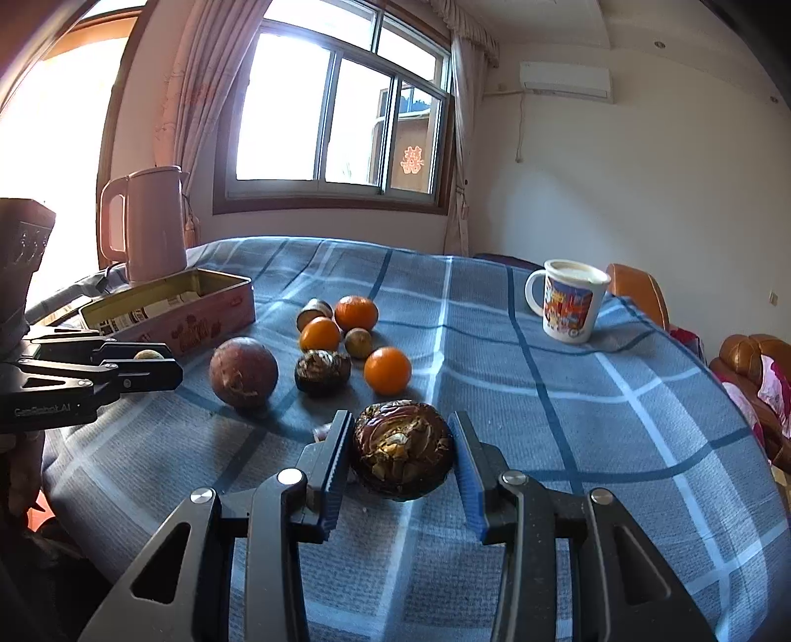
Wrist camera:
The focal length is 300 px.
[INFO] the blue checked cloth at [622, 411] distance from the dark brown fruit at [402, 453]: 25 centimeters
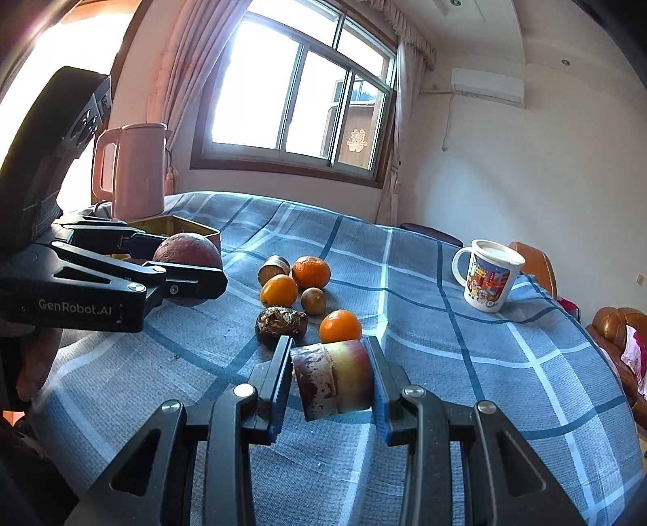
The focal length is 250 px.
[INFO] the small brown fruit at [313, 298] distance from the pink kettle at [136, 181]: 48 centimeters
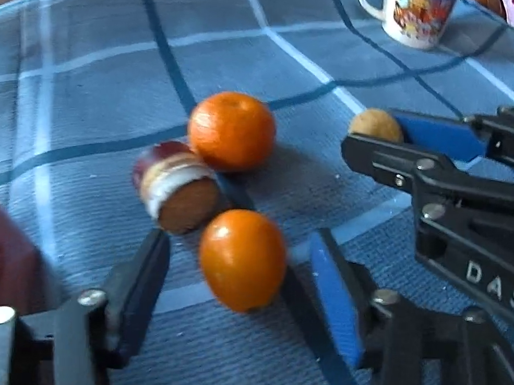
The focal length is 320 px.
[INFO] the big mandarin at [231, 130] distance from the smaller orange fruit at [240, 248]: 6 centimeters
